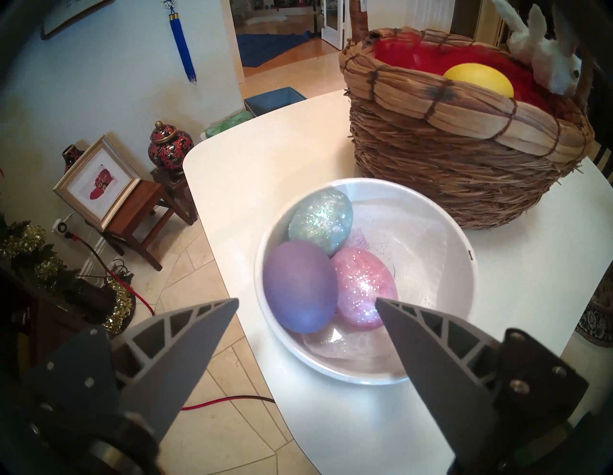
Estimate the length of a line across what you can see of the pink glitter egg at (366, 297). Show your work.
Actual size: about 4.9 cm
Opposite edges: (361, 247), (370, 329)
Apparent size = sqrt((370 - 361)^2 + (329 - 247)^2) = 82 px
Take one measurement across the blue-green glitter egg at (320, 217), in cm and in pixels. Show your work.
Actual size: about 3.9 cm
Opposite edges: (297, 208), (350, 229)
Apparent size = sqrt((350 - 297)^2 + (229 - 208)^2) = 57 px
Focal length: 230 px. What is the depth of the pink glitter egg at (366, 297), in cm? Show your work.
Depth = focal length * actual size / apparent size = 230 * 4.9 / 82 = 13.7 cm
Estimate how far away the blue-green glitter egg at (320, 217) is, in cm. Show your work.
Depth = focal length * actual size / apparent size = 230 * 3.9 / 57 = 15.7 cm
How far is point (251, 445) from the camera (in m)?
0.685
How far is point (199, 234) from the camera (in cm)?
119.9
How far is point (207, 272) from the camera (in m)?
1.070
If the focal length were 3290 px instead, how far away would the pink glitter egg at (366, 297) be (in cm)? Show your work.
Depth = focal length * actual size / apparent size = 3290 * 4.9 / 82 = 196.6 cm
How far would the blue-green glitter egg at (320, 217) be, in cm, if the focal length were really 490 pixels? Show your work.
Depth = focal length * actual size / apparent size = 490 * 3.9 / 57 = 33.5 cm
